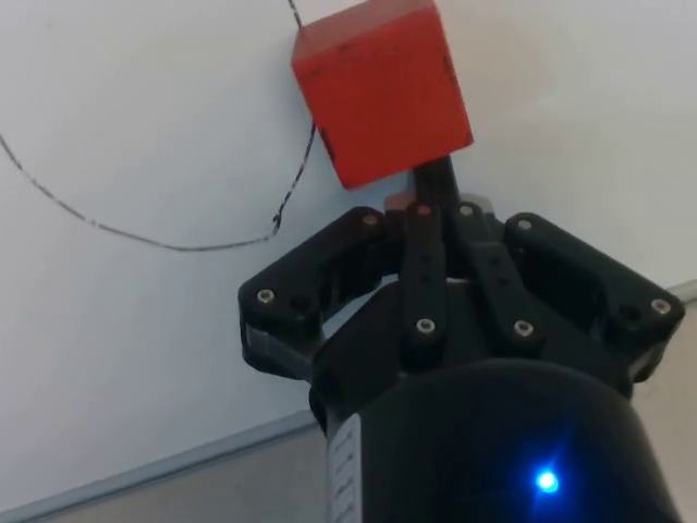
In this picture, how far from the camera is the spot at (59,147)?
Maybe 27.8 cm.

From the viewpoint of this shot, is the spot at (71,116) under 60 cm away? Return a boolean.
true

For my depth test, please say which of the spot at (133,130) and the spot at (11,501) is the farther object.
My answer is the spot at (11,501).

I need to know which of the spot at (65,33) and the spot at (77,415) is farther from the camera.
It would be the spot at (77,415).

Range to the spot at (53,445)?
About 37.5 cm from the camera.

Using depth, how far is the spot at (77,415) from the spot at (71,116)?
Roughly 17.3 cm in a straight line.

